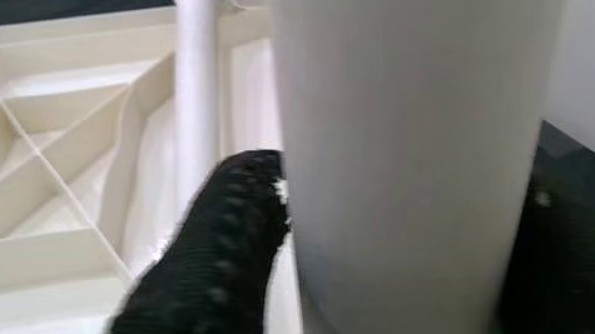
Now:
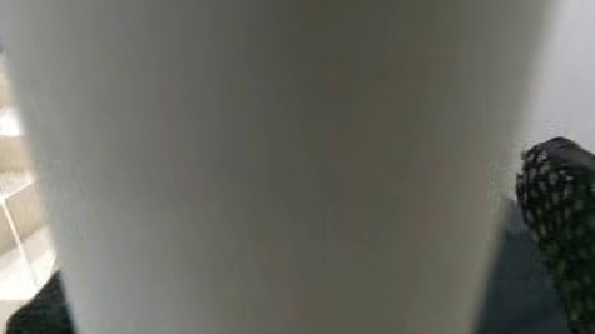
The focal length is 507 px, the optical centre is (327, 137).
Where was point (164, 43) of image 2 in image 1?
out of view
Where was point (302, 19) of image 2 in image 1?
out of view
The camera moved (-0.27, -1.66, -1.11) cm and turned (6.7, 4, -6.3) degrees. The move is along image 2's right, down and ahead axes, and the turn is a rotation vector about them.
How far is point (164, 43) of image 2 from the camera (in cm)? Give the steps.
Same point in image 1: out of view, so can't triangulate
Estimated depth ≈ 4.3 cm
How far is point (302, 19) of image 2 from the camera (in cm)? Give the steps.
Same point in image 1: out of view, so can't triangulate
Estimated depth ≈ 4.3 cm
